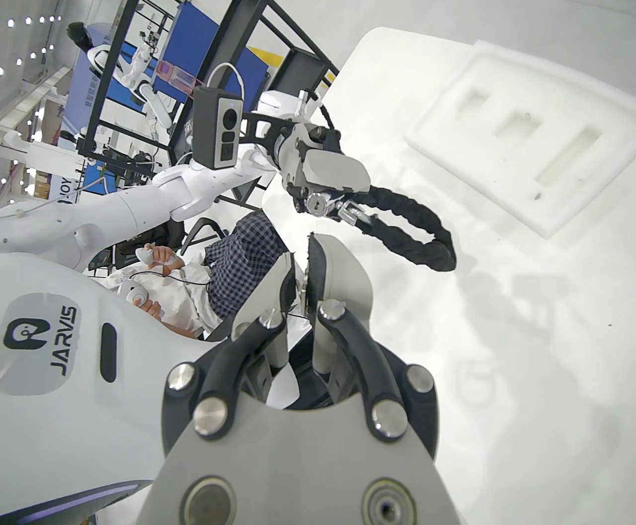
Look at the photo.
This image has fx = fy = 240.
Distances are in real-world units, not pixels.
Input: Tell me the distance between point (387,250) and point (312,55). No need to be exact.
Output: Straight line: 105 centimetres.
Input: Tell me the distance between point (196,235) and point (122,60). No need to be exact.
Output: Straight line: 218 centimetres.
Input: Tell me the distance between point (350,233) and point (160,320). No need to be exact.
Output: Straight line: 79 centimetres.
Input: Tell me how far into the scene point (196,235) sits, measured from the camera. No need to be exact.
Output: Estimated at 114 centimetres.
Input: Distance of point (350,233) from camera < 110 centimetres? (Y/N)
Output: Y
